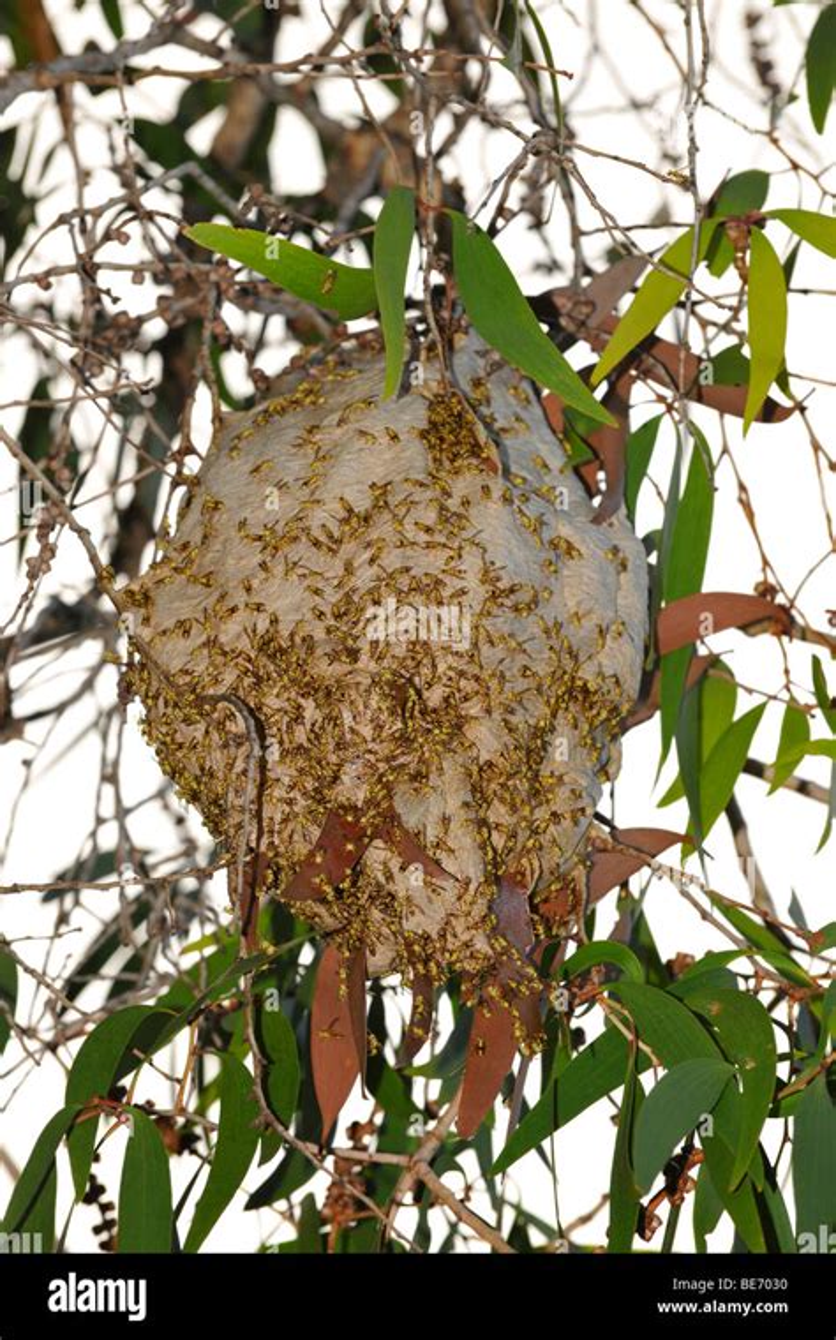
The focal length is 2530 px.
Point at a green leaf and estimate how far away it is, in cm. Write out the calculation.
Location: (512, 318)
Edges: (450, 210), (597, 422)
Apparent span = √((597 − 450)² + (422 − 210)²) = 258 px
Real span ≈ 11.0 cm
Depth = focal length × real span ÷ apparent span = 2530 × 11.0 ÷ 258 = 107.9 cm
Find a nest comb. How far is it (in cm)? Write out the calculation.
Location: (399, 683)
Edges: (364, 337), (462, 1127)
Apparent span = √((462 − 364)² + (1127 − 337)²) = 796 px
Real span ≈ 35.4 cm
Depth = focal length × real span ÷ apparent span = 2530 × 35.4 ÷ 796 = 112.5 cm
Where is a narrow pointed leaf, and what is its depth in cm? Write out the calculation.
Location: (394, 277)
Edges: (387, 399), (395, 187)
Apparent span = √((395 − 387)² + (399 − 187)²) = 212 px
Real span ≈ 8.8 cm
Depth = focal length × real span ÷ apparent span = 2530 × 8.8 ÷ 212 = 105.0 cm
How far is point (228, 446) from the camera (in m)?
1.191
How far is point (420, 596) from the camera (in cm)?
109.8
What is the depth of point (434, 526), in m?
1.110
